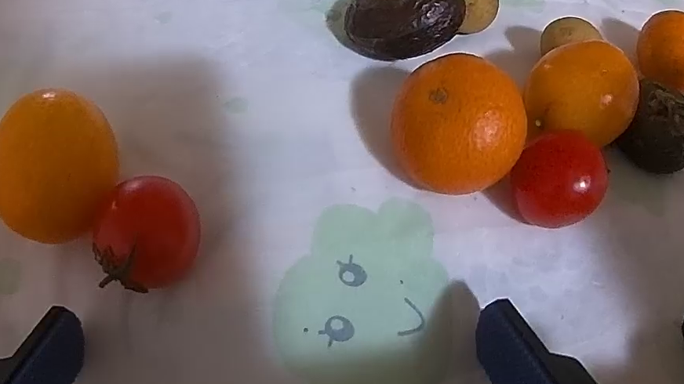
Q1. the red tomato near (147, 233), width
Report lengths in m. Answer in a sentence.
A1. Edge to edge, the red tomato near (147, 233) spans 0.026 m.

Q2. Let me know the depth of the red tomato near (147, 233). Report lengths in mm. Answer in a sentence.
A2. The red tomato near (147, 233) appears at a camera distance of 106 mm.

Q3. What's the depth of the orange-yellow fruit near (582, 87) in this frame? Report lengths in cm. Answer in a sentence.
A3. In camera coordinates, the orange-yellow fruit near (582, 87) has a depth of 12.2 cm.

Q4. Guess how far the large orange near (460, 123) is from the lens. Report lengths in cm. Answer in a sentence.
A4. The large orange near (460, 123) sits 11.3 cm from the camera.

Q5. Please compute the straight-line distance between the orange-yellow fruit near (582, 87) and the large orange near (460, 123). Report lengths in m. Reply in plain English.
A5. Straight-line distance, the orange-yellow fruit near (582, 87) to the large orange near (460, 123): 0.048 m.

